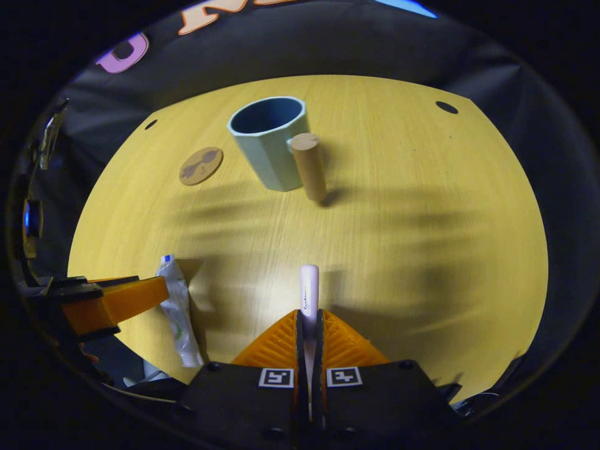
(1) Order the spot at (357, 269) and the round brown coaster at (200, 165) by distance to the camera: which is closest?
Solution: spot at (357, 269)
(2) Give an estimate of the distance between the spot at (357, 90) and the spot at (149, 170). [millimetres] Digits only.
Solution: 475
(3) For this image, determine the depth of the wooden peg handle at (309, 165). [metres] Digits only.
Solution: 0.15
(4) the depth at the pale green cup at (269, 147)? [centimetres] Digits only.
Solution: 16
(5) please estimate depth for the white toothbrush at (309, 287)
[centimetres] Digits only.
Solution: 13
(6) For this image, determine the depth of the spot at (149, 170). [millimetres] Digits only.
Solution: 315
